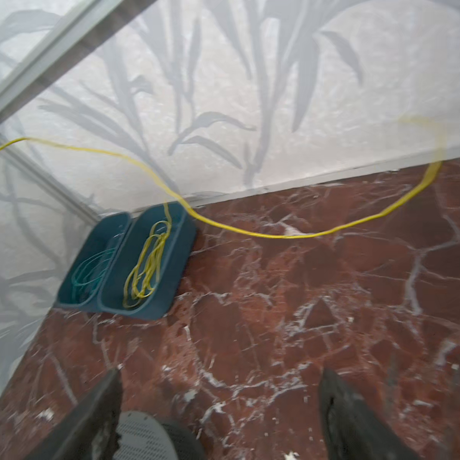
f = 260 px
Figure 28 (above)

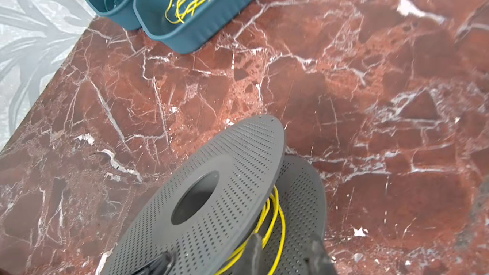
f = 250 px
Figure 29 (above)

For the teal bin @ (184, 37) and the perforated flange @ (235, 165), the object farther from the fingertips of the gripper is the teal bin.
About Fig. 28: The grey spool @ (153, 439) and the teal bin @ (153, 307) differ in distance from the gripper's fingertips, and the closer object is the grey spool.
